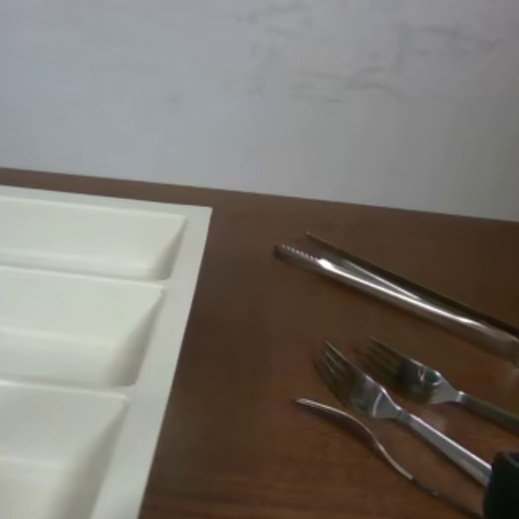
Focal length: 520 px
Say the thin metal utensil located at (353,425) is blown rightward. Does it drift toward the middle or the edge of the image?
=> The edge.
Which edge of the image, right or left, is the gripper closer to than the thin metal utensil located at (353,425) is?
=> Left.
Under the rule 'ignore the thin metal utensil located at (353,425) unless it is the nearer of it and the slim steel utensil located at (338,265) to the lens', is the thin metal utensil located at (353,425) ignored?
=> No.
